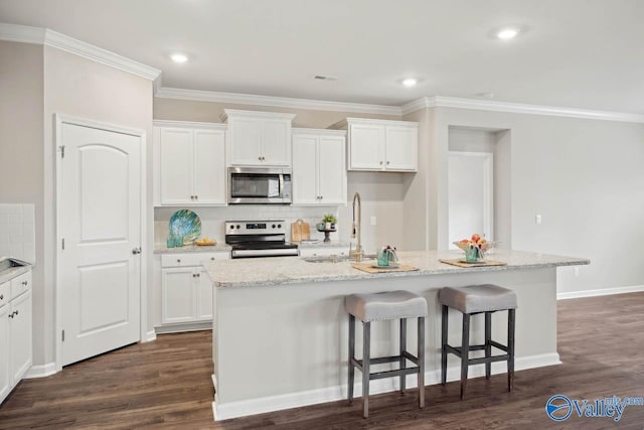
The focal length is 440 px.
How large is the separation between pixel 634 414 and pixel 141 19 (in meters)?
4.21

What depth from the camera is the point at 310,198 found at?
5176mm

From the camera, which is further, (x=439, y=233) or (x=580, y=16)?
(x=439, y=233)

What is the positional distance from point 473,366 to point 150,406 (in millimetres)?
2346

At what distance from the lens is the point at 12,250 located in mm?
3277

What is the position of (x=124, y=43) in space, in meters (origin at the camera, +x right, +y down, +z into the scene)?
(-1.62, -1.40, 3.57)

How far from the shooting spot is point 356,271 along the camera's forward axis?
286 centimetres

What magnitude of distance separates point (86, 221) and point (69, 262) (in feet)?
1.19

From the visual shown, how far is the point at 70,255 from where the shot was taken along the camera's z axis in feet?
11.7

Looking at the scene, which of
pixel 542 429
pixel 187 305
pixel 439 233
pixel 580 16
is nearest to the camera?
pixel 542 429

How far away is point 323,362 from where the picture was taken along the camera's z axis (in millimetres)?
2930

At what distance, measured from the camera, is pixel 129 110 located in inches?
160

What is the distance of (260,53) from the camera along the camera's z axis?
382 cm

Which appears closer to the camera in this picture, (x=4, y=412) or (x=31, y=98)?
(x=4, y=412)

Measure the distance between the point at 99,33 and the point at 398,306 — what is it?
302cm

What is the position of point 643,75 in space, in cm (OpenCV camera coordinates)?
(328, -143, 445)

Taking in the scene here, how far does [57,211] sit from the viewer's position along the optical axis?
343cm

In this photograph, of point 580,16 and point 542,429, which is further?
point 580,16

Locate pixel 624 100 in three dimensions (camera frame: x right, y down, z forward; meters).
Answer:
(3.82, -1.45, 5.50)

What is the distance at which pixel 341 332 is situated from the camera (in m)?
2.97

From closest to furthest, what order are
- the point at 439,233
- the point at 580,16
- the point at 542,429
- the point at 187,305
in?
the point at 542,429 < the point at 580,16 < the point at 187,305 < the point at 439,233

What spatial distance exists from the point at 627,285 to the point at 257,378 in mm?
6184

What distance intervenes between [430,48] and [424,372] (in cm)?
261
